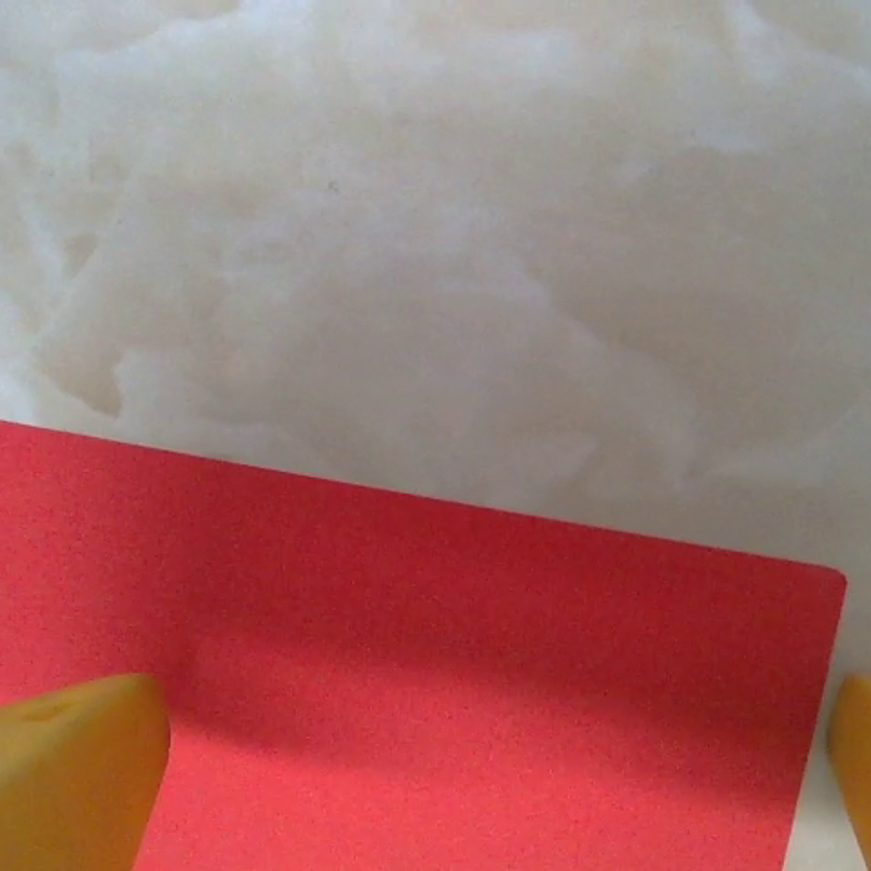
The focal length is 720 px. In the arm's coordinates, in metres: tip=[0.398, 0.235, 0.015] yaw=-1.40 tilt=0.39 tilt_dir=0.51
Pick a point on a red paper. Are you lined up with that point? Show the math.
Red paper: at (412, 681)
Going straight down, the gripper lands at: (505, 696)
Error right in the image ≈ -0.013 m
Error up in the image ≈ 0.001 m
Image right, in the arm's axes = (cos(yaw), sin(yaw)) = (cos(-1.40), sin(-1.40)) = (0.170, -0.985)
Image up, in the arm's axes = (-sin(yaw), cos(yaw)) = (0.985, 0.170)
Move = error right × image right + error up × image up = -0.013 × (0.170, -0.985) + 0.001 × (0.985, 0.170) = (-0.001, 0.013) m
Target = tip + move = (0.398, 0.235) + (-0.001, 0.013) = (0.397, 0.248) m
Distance to move = √((-0.001)² + 0.013²) = 0.013 m
Lined up (within 0.02 m)? 0.013 < 0.02, so yes
